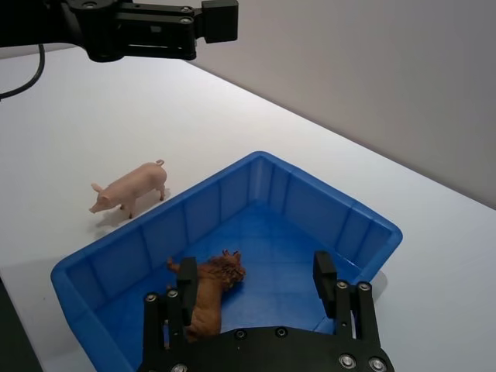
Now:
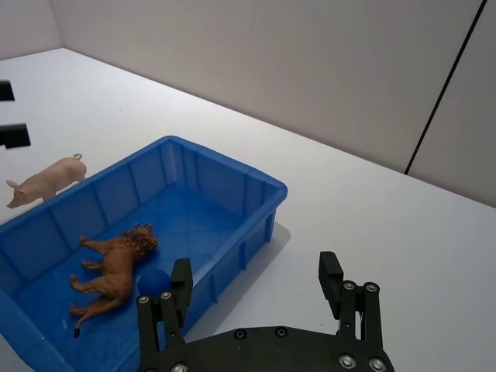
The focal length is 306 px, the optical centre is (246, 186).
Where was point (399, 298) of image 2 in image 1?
out of view
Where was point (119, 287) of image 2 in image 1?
[210, 326]
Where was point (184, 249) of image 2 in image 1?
[271, 283]
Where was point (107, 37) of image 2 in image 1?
hidden
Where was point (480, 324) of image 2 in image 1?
out of view
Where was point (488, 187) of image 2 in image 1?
out of view
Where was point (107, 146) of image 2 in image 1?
[181, 149]
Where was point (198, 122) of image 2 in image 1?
[275, 132]
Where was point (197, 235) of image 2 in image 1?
[283, 267]
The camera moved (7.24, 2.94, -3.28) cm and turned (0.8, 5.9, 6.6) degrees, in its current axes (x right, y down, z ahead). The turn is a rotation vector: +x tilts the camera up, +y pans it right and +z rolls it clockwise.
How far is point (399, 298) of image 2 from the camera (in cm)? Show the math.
Same point in image 1: out of view, so can't triangulate
Depth ~ 30.1 cm
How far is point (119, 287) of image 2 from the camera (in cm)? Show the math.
Same point in image 1: (210, 326)
Lens distortion: small
With the camera's turn undone = (210, 326) rotated by (-0.8, -5.9, -6.6) degrees = (194, 338)
Shift in x = 194 - 119 = 75 px
Pixels from centre = 194 - 246 = -52 px
Depth = (focal length * move right - pixels from centre * move ahead) / shift = (306 * 7.24 - (-52) * (-3.28)) / 75 = (2215.44 - 170.56) / 75 = 2044.88 / 75 = 27.3 cm
